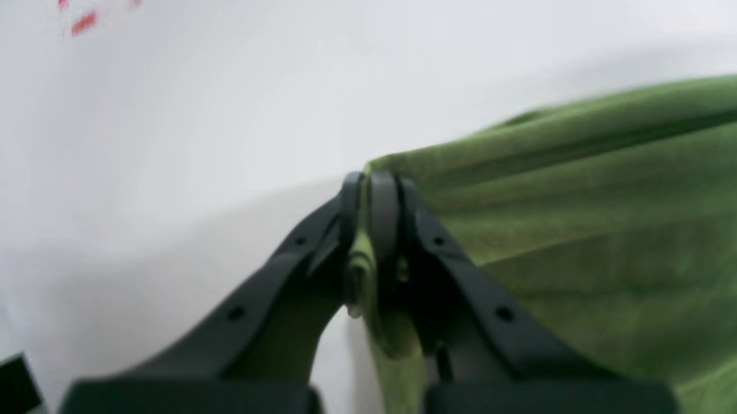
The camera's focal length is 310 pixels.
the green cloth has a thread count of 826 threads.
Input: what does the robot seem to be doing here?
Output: it looks like it's gripping a piece of fabric, maybe to fold or move it.
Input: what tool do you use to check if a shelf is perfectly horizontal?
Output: a spirit level
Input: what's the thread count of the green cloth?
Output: 826 threads
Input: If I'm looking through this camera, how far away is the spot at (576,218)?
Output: 13 centimetres
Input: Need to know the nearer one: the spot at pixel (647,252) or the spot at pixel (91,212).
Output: the spot at pixel (647,252)
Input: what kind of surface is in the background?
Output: a plain, whitish flat surface
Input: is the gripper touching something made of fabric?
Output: yes, it's pinching a piece of cloth.
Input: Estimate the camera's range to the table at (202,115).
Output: 18 centimetres
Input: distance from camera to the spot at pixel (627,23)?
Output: 13 centimetres
